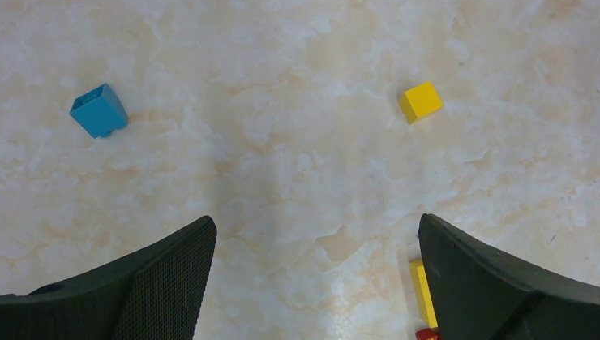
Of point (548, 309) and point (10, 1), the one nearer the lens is point (548, 309).
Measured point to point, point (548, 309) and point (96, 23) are 40.4 cm apart.
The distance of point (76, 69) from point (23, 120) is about 6.8 cm.
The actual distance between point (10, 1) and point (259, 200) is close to 30.8 cm.
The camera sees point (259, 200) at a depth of 31.5 cm.
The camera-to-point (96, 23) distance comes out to 34.3 cm.
